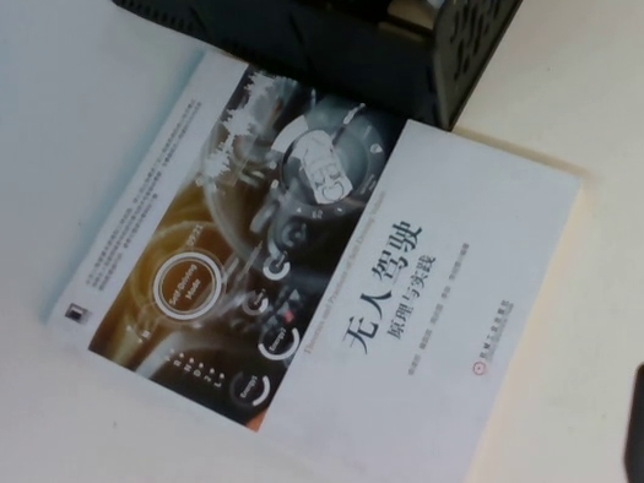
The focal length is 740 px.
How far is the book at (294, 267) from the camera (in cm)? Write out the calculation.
True size ≈ 24.6 cm
Opposite edges: (120, 198), (512, 355)
Size in the image = √((512 - 120)² + (355 - 198)²) = 422 px
Depth = focal length · true size / size in the image = 740 · 24.6 / 422 = 43.1 cm
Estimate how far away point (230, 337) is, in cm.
40.4
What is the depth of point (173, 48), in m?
0.483
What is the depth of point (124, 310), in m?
0.419
